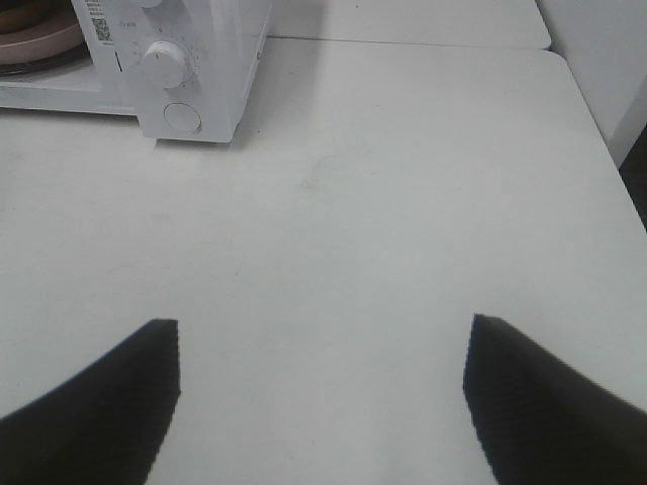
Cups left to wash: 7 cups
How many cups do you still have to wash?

7 cups

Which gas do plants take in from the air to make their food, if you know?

Plants take in carbon dioxide for photosynthesis.

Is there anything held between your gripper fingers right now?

No, the space between the fingers is empty.

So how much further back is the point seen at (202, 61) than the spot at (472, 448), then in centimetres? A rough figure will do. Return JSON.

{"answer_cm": 11}

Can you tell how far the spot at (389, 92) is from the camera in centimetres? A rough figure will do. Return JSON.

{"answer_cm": 62}

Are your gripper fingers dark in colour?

Yes, both gripper fingers look dark.

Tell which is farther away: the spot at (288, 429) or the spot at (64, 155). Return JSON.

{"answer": "spot at (64, 155)"}

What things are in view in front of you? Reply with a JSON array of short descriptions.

["pale flat surface", "white panel with round knobs", "brown round object", "two dark gripper fingers"]

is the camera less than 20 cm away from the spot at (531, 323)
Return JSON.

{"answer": false}

